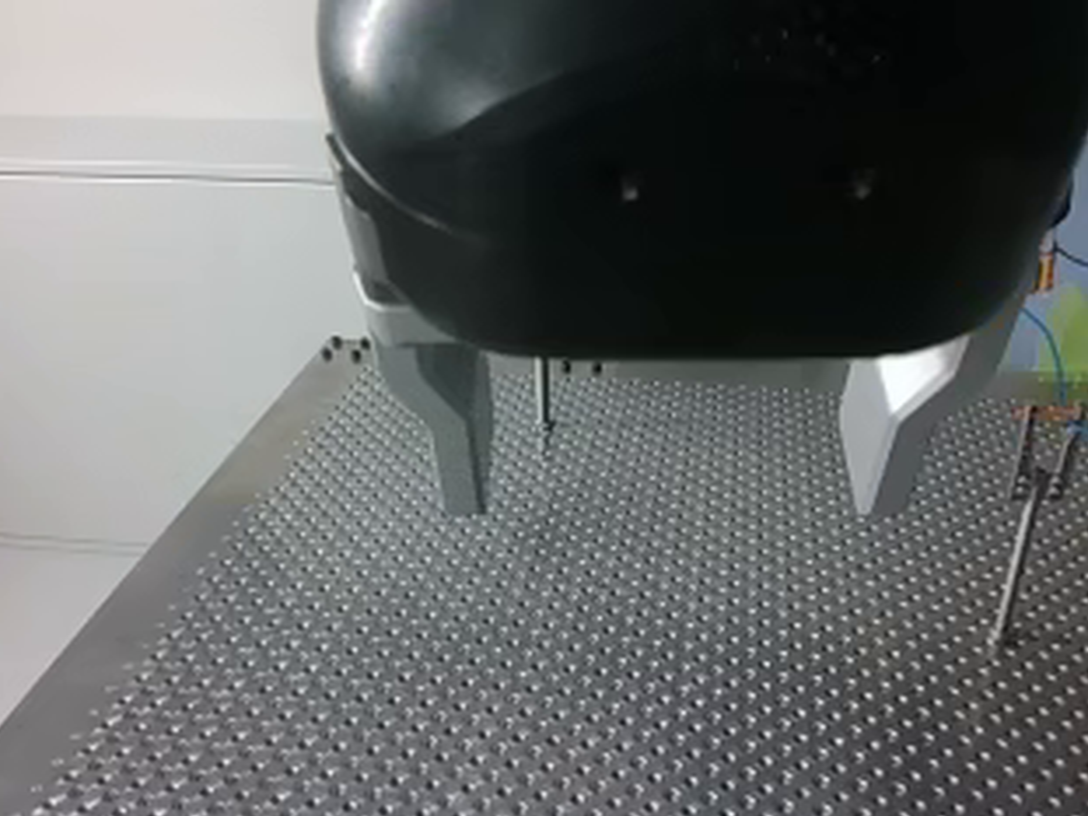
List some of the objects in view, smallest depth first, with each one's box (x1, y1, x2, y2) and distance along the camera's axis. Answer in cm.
1. metal post: [1008, 406, 1036, 501], 60.2 cm
2. metal post: [990, 469, 1050, 648], 65.0 cm

